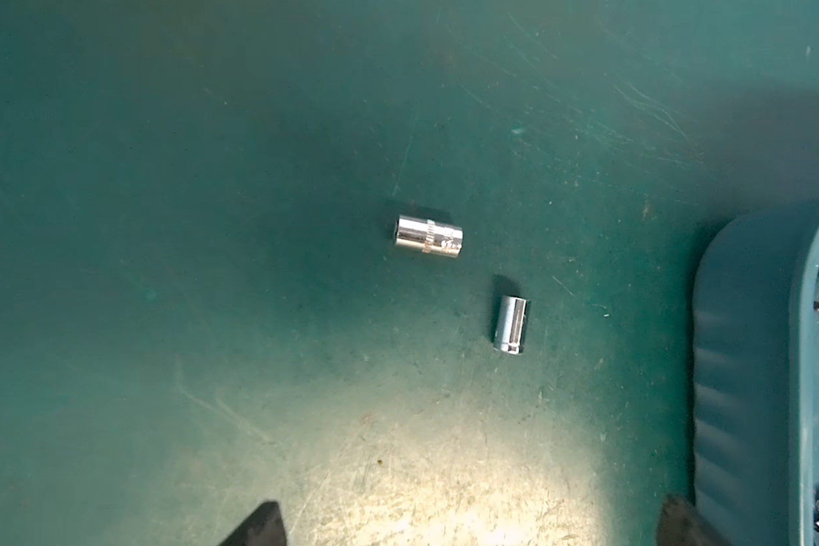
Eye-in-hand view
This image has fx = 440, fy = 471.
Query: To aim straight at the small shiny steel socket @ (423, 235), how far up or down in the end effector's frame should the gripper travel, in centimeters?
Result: Go 1.4 centimetres up.
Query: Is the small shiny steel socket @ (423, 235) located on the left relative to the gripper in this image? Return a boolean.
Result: true
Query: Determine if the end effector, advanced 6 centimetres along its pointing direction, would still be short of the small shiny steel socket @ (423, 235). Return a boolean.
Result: true
